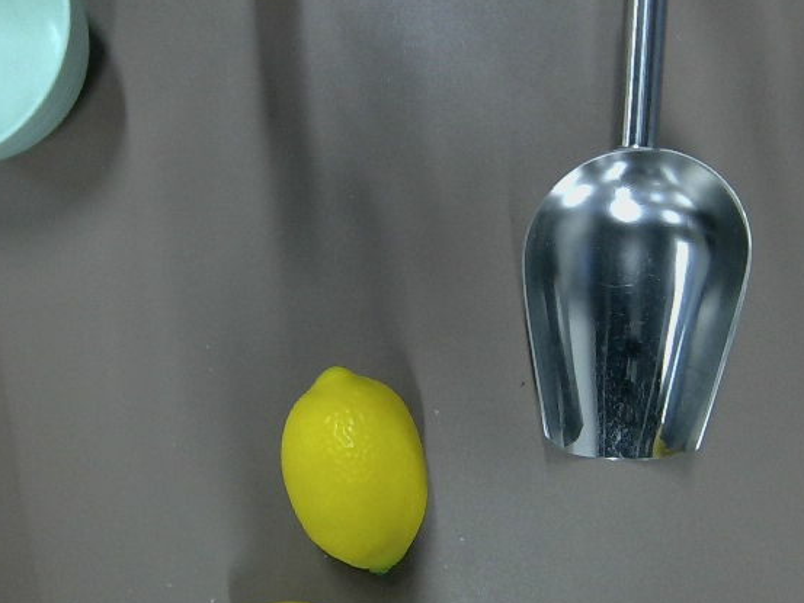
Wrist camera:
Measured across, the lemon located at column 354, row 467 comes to 2.8 inches.
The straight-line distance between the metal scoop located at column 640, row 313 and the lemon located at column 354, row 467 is 5.8 inches.
